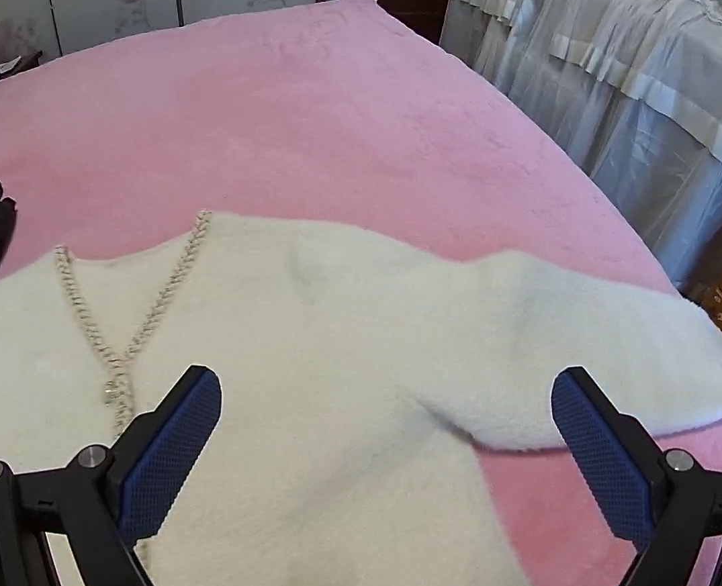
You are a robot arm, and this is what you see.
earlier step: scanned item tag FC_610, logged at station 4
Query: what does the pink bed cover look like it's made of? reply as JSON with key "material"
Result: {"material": "plush fabric"}
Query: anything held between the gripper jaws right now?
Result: no, jaws open and empty
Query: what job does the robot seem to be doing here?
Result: probably folding or arranging a garment
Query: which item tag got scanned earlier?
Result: FC_610
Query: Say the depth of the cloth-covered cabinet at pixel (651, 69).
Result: 70.8cm
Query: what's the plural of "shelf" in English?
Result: shelves
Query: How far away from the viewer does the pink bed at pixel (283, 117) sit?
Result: 59.9cm
